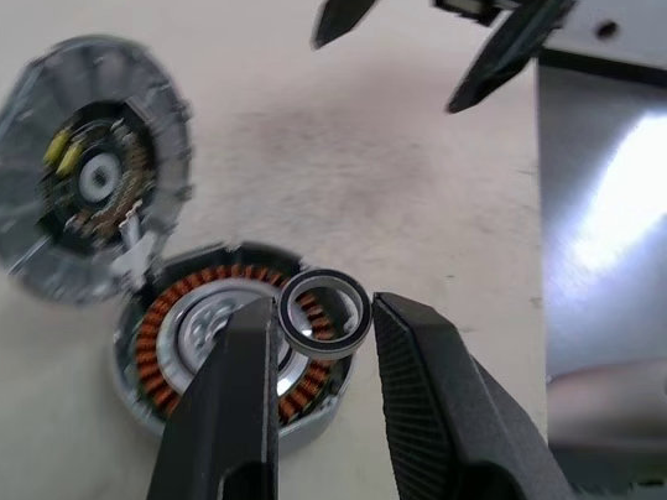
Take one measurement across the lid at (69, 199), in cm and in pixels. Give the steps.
True span: about 8.7 cm
Endpoints: (25, 286), (147, 52)
Apparent span = sqrt((147 - 25)^2 + (286 - 52)^2) = 264 px
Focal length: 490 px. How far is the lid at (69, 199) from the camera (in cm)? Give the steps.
Distance = focal length * true span / apparent span = 490 * 8.7 / 264 = 16.1 cm
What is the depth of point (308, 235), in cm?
26.1
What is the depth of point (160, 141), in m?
0.178
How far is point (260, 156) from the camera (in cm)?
30.5
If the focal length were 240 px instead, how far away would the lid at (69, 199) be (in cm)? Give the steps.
Distance = focal length * true span / apparent span = 240 * 8.7 / 264 = 7.9 cm
